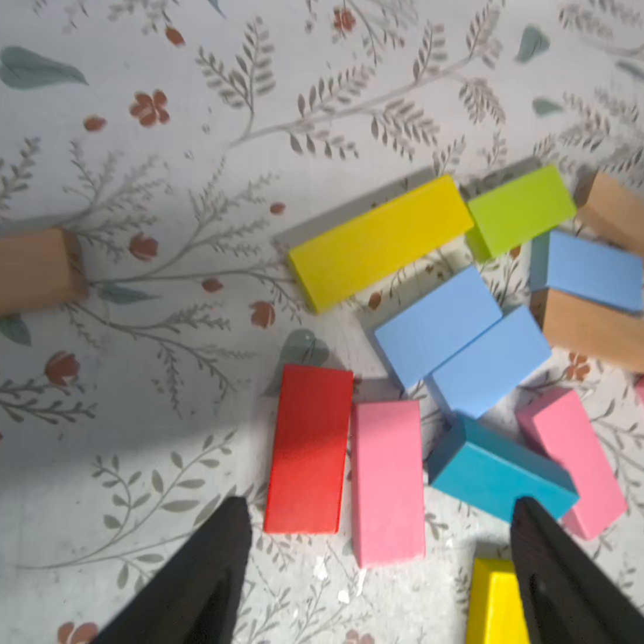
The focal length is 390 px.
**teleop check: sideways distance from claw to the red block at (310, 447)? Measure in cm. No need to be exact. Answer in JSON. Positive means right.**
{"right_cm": -3}

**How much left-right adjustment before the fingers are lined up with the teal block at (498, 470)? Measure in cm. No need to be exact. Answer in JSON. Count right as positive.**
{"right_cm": 5}

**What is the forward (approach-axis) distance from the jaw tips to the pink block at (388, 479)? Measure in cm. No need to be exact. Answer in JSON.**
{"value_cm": 5}

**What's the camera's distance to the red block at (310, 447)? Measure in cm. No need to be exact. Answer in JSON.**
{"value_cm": 16}

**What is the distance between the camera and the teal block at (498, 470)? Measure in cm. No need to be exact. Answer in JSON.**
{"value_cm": 17}

